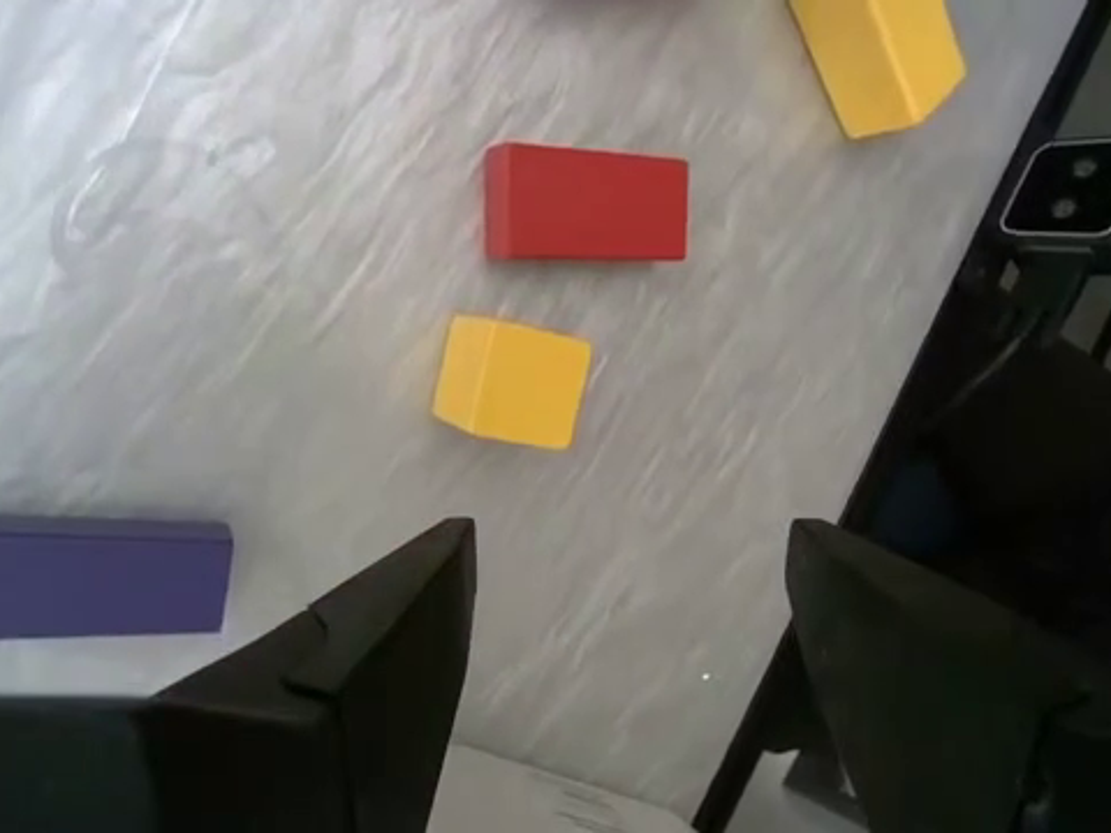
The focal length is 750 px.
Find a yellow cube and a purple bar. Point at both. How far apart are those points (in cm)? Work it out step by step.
Yellow cube: at (514, 380), depth ~ 19.0 cm
Purple bar: at (21, 577), depth ~ 16.2 cm
Offset in the image plane ~ 11.6 cm
Depth offset = 19.0 - 16.2 = 2.8 cm
Distance = sqrt(offset in the image plane**2 + depth offset**2) = sqrt(11.6**2 + 2.8**2) = 11.9 cm
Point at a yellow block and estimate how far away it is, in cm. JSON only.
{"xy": [878, 56], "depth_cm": 23.6}
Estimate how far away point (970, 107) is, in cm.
29.9
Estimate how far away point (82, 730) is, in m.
0.036
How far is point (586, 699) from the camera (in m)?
0.262
